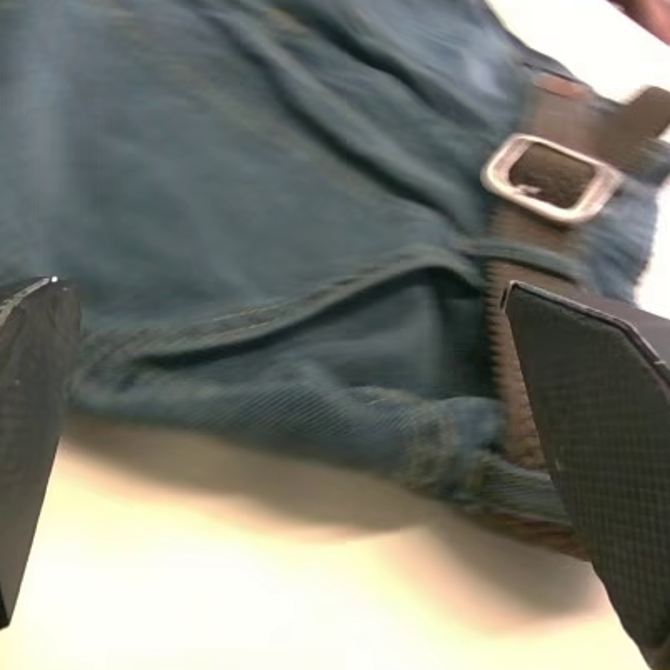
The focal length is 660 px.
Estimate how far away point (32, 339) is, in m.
0.077
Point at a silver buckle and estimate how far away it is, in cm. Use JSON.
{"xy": [604, 184], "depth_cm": 23.9}
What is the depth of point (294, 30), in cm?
30.6
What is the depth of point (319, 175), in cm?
23.8
